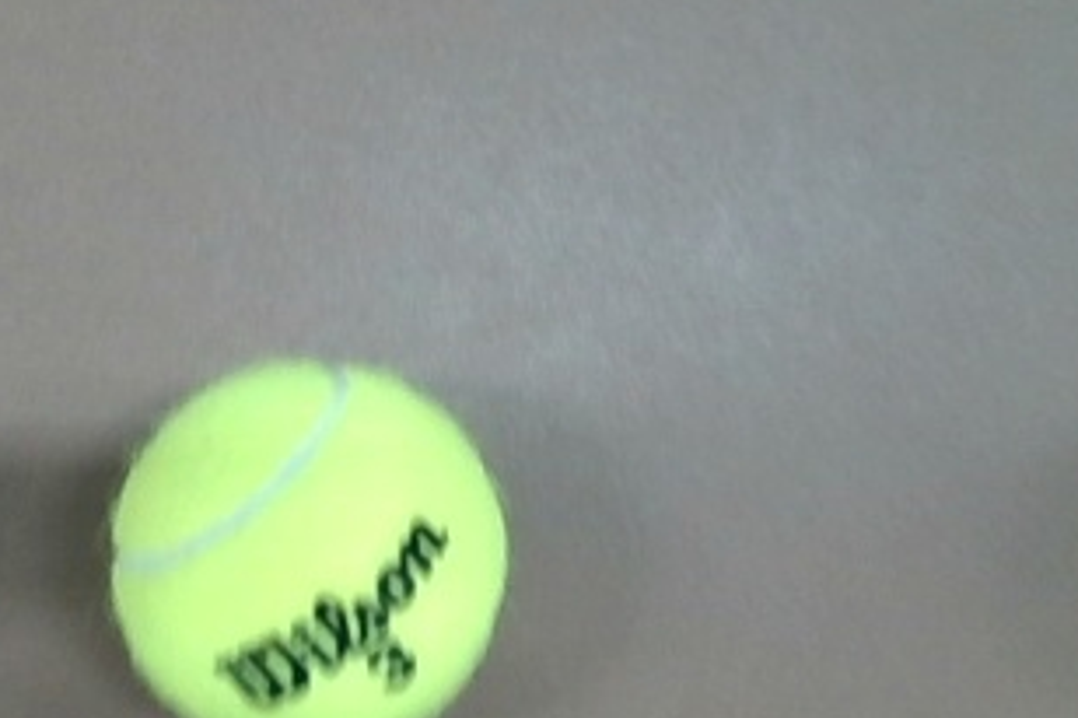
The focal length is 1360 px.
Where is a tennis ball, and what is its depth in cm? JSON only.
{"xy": [313, 544], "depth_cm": 21.4}
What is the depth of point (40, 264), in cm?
25.9
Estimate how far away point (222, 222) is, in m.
0.260
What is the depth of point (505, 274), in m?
0.263
